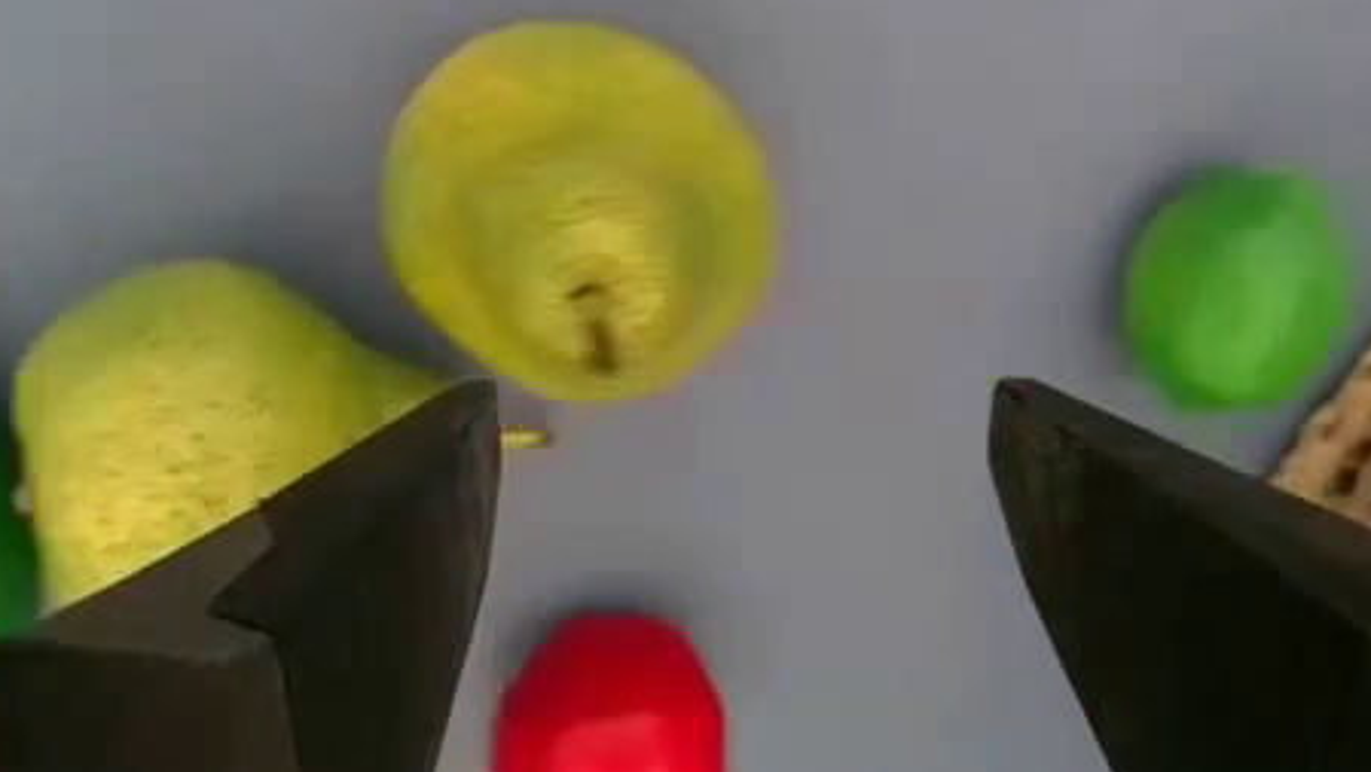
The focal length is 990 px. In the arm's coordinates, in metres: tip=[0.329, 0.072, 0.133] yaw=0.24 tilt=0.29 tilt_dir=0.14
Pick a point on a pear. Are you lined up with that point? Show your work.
Pear: at (578, 212)
Spot straight below the gripper: (636, 273)
Offset right in the picture ≈ -0.007 m
Offset up in the picture ≈ 0.009 m
Picture right, in the arm's axes = (cos(yaw), sin(yaw)) = (cos(0.24), sin(0.24)) = (0.971, 0.238)
Picture up, in the arm's axes = (-sin(yaw), cos(yaw)) = (-0.238, 0.971)
Move = offset right · picture right + offset up · picture up = -0.007 · (0.971, 0.238) + 0.009 · (-0.238, 0.971) = (-0.009, 0.007) m
New position = tip + move = (0.329, 0.072) + (-0.009, 0.007) = (0.320, 0.079) m
Distance to move = √((-0.009)² + 0.007²) = 0.011 m
Lined up (within 0.02 m)? 0.011 < 0.02, so yes
